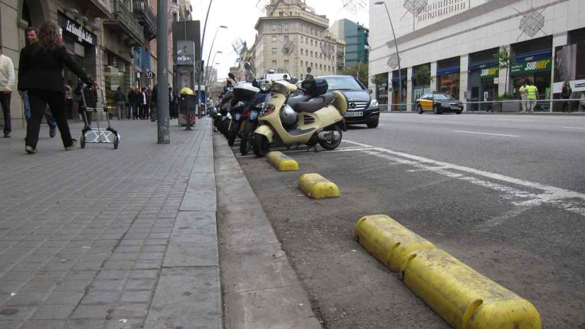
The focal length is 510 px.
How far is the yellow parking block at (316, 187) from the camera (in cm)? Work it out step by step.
Endpoints: (297, 186), (338, 186)
True size ≈ 38.7 cm
Apparent size = 338 - 297 = 41 px
Distance = focal length × true size / apparent size = 510 × 38.7 / 41 = 481.4 cm
